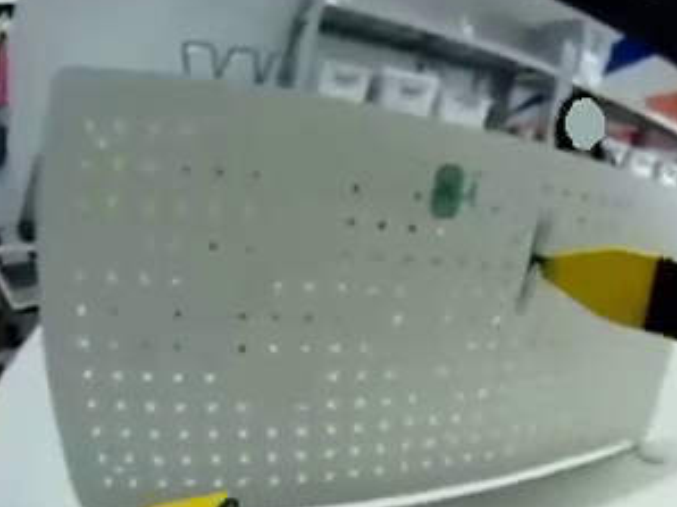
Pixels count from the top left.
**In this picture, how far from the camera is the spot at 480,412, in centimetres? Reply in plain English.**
The range from the camera to the spot at 480,412 is 45.2 centimetres.

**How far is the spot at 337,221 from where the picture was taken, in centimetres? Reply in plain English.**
The spot at 337,221 lies at roughly 36.8 centimetres from the camera.

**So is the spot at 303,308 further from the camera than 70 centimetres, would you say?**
no

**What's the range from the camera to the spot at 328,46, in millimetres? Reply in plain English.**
The camera sees the spot at 328,46 at a depth of 2619 millimetres.

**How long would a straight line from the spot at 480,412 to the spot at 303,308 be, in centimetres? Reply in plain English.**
The 3D distance between the spot at 480,412 and the spot at 303,308 comes to 21.7 centimetres.

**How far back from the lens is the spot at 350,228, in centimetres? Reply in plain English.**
The distance between the lens and the spot at 350,228 is 37.2 centimetres.

